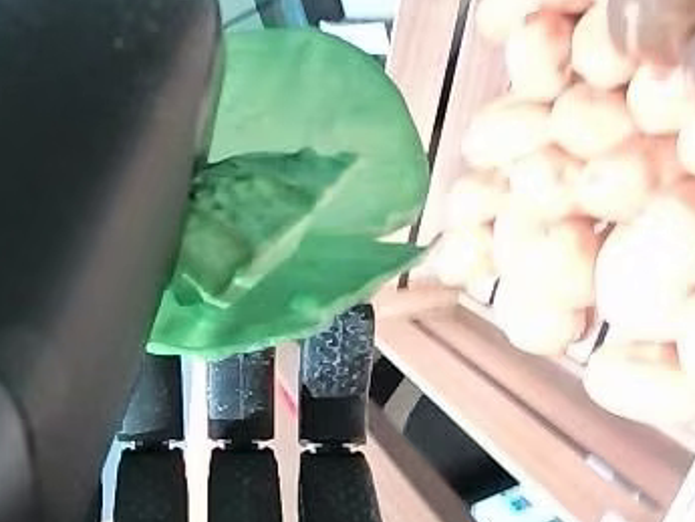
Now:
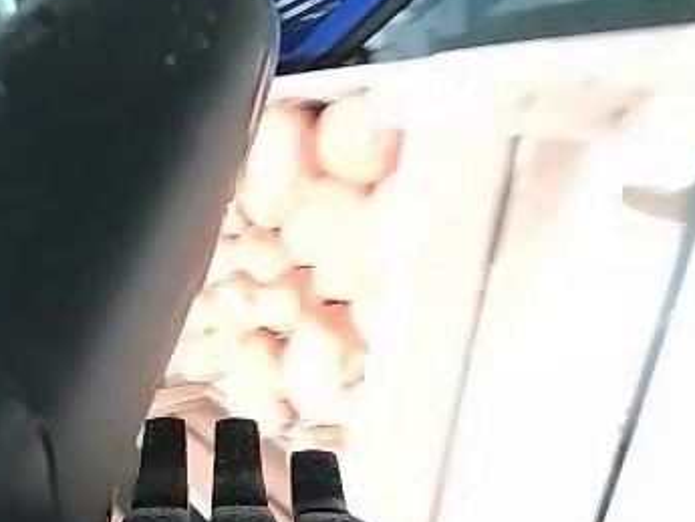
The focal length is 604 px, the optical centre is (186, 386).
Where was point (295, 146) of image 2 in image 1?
out of view
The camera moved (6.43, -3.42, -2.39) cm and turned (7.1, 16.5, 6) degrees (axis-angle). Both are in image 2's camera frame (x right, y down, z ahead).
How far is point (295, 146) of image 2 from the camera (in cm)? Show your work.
Match in image 1: out of view, so can't triangulate
Depth ≈ 43.3 cm
